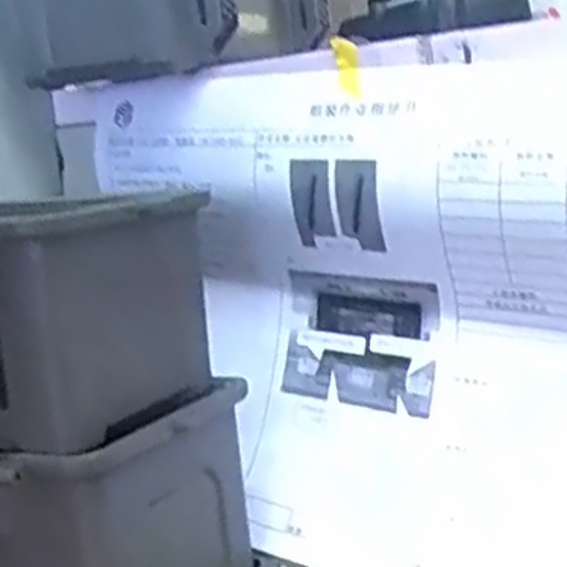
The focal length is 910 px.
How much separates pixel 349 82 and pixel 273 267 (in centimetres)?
9.1

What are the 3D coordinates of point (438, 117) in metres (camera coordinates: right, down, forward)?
(0.058, -0.062, 0.336)

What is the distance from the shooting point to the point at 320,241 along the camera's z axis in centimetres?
38.0

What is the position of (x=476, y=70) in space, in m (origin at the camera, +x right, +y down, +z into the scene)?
(0.072, -0.079, 0.334)

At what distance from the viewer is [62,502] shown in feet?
0.95

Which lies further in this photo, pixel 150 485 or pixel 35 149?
pixel 35 149

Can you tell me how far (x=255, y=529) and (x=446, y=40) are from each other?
207 millimetres

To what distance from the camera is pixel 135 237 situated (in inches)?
11.99

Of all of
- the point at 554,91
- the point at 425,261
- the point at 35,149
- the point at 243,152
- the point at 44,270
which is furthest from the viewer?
the point at 35,149

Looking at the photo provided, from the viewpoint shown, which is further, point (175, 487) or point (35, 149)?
point (35, 149)

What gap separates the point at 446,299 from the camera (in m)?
0.36

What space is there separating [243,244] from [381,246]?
73 millimetres

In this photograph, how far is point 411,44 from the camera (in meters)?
0.35

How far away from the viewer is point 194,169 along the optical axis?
40.9cm

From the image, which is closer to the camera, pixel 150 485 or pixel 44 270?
pixel 44 270

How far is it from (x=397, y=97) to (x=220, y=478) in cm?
16.0

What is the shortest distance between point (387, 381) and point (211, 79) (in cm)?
15.3

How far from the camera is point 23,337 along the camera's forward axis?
11.55 inches

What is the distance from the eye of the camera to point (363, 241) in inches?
14.55

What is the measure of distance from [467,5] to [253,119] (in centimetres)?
9.9

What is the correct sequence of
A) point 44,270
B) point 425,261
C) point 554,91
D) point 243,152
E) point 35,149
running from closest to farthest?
point 44,270 < point 554,91 < point 425,261 < point 243,152 < point 35,149

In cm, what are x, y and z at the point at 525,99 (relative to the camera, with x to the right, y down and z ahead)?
(8.6, -6.5, 32.0)

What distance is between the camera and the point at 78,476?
0.922 feet
